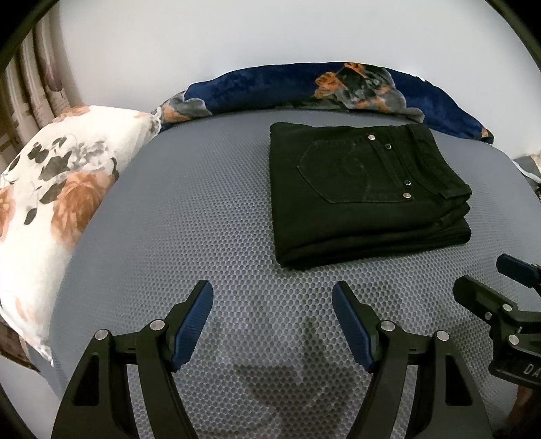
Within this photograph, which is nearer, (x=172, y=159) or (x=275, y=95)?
(x=172, y=159)

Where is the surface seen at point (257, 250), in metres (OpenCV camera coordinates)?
(-0.014, 0.023, 0.212)

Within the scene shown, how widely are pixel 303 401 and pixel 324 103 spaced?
51.7 cm

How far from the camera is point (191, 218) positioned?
0.247 meters

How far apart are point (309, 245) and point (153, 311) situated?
170 mm

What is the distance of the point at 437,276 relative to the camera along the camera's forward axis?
0.549ft

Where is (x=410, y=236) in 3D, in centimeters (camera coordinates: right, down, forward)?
(14.2, 0.9, 17.9)

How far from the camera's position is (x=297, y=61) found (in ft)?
1.310

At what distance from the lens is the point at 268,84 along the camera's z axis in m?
0.378

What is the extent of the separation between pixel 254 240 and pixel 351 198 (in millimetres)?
113

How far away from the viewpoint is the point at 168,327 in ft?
0.237

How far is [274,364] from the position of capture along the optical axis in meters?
0.143

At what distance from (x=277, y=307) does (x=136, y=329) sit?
14.9 cm

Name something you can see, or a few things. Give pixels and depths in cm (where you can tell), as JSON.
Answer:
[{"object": "white floral pillow", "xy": [57, 189]}, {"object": "dark blue floral blanket", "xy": [338, 84], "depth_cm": 36.4}]

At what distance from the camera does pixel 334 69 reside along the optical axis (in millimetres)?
350

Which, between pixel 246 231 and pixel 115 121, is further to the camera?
pixel 115 121

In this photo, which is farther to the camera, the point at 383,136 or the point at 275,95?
the point at 275,95

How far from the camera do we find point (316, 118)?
395 mm
